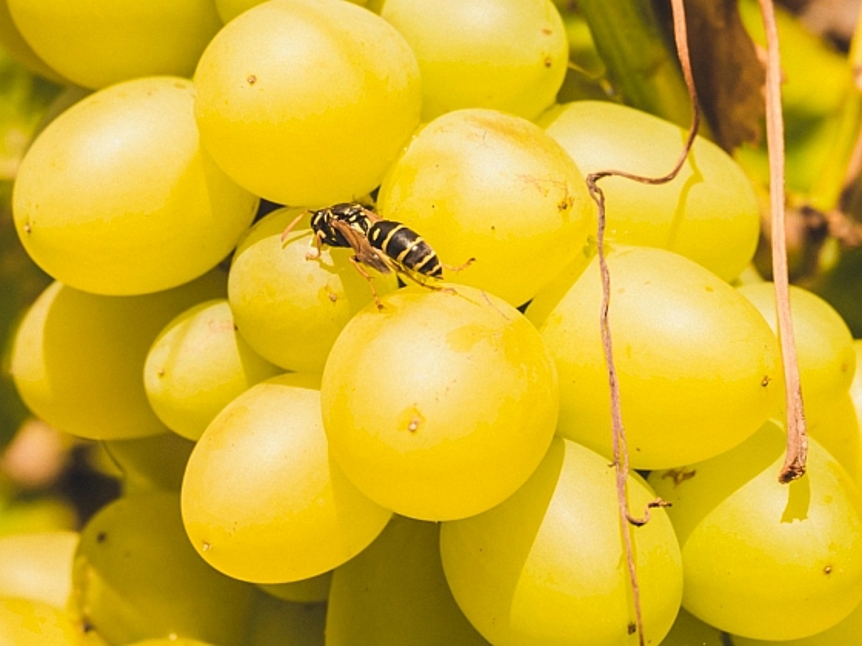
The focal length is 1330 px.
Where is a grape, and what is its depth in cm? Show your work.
Position in the image: (659, 357)
Edges: (536, 299), (773, 412)
Apparent span = √((773 − 536)² + (412 − 299)²) = 263 px
Physical span ≈ 2.5 cm
Depth = focal length × physical span / apparent span = 1330 × 2.5 / 263 = 12.6 cm
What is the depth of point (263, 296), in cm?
13.1
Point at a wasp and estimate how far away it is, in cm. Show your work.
Position in the image: (376, 245)
Edges: (300, 214), (461, 269)
Apparent span = √((461 − 300)² + (269 − 214)²) = 170 px
Physical span ≈ 1.6 cm
Depth = focal length × physical span / apparent span = 1330 × 1.6 / 170 = 12.5 cm
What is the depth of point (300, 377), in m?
0.13
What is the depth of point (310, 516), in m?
0.12
